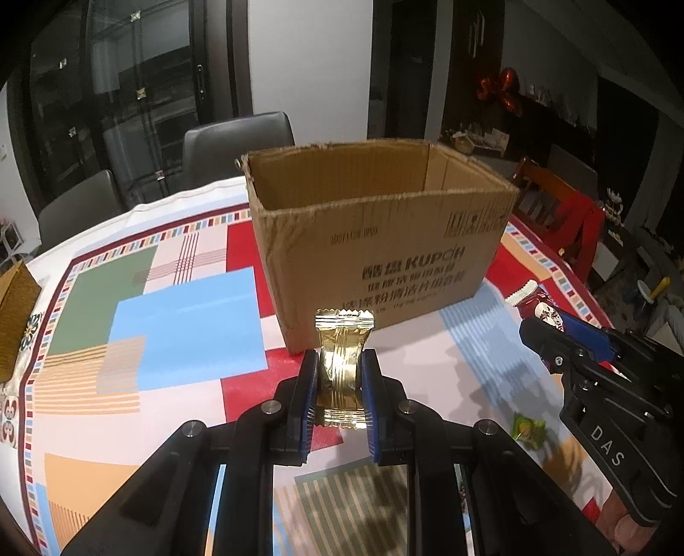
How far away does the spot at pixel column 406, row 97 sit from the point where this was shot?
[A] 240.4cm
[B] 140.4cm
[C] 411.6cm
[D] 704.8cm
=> A
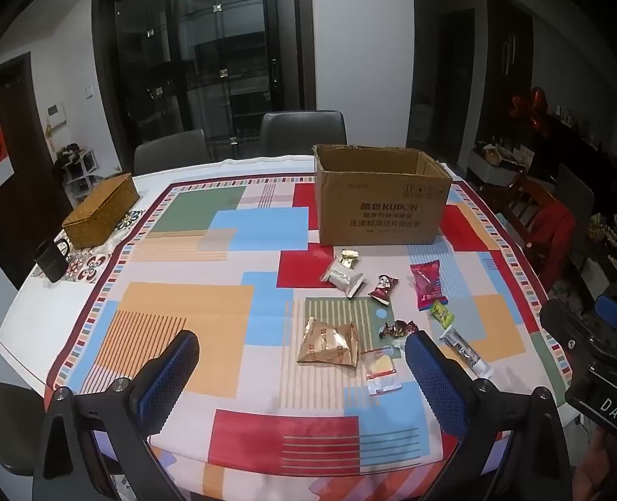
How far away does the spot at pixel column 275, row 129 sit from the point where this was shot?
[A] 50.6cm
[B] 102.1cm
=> B
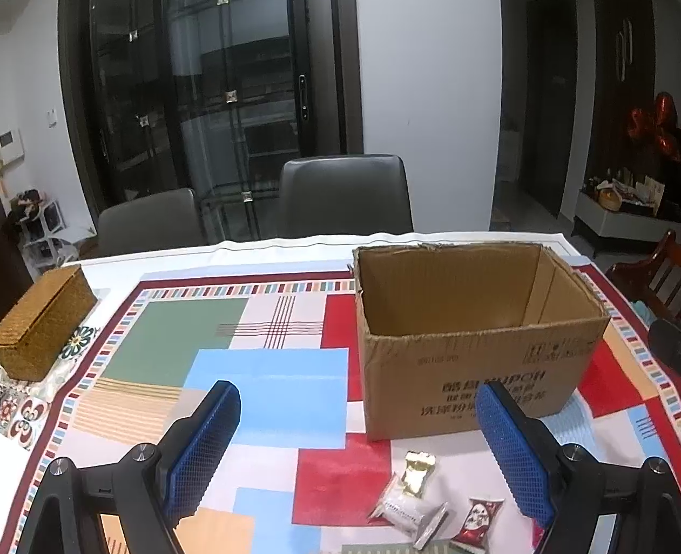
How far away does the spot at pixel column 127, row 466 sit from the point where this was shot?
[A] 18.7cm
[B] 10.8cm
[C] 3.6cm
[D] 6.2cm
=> D
